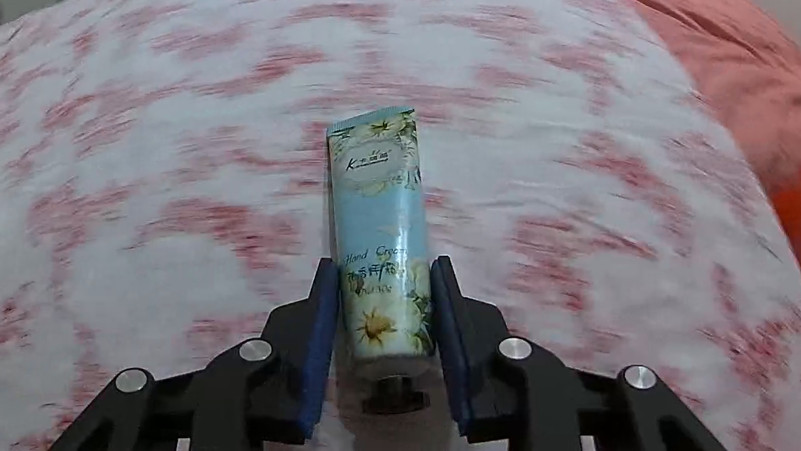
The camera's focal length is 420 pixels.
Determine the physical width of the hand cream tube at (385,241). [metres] 0.026 metres.
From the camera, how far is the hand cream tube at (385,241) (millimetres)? 117 millimetres.
